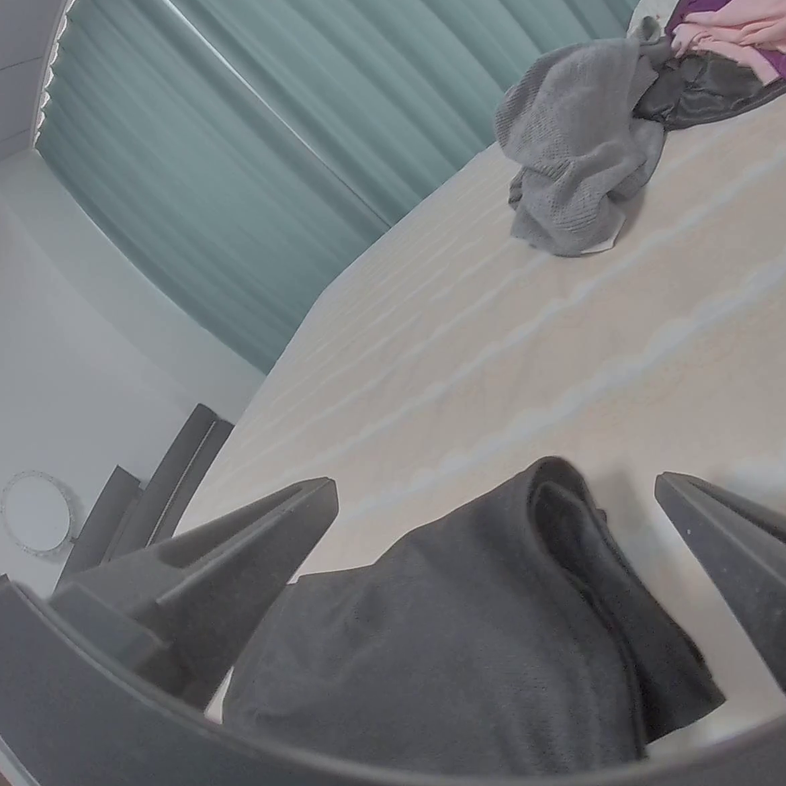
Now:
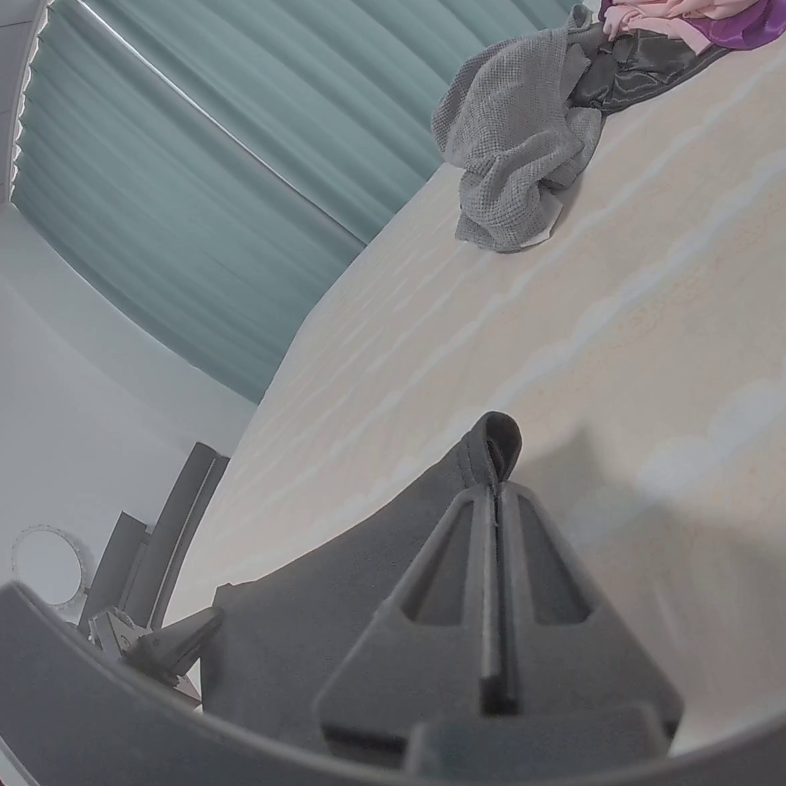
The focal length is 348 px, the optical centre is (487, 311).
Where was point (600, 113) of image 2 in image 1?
[662, 128]
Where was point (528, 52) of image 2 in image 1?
[601, 58]
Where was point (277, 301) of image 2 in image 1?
[294, 274]
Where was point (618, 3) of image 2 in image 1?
[690, 21]
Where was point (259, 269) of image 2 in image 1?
[280, 239]
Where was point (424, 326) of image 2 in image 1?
[471, 319]
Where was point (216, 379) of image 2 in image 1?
[225, 344]
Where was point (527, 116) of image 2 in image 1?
[598, 123]
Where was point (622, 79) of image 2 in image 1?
[688, 98]
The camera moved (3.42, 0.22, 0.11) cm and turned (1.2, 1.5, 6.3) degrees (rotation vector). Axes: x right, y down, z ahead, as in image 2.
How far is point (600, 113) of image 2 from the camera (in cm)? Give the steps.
Match in image 1: (662, 128)
Lens distortion: too large to triangulate
Depth by eye ≈ 30.1 cm
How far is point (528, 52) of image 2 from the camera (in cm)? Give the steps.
Match in image 1: (601, 58)
Lens distortion: too large to triangulate
Depth by eye ≈ 26.4 cm
